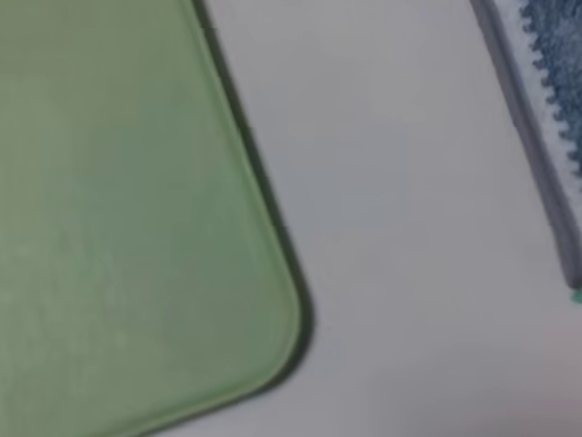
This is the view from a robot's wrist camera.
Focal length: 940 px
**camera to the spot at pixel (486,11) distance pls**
~15.7 in

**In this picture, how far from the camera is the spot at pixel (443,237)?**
~15.6 in

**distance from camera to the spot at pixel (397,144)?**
~15.8 in

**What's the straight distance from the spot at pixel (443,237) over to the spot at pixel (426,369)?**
~2.1 in

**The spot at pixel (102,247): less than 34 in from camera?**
yes

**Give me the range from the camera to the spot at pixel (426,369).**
~15.2 in

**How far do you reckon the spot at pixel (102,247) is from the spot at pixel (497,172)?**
~6.6 in

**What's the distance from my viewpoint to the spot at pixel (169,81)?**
~15.9 in

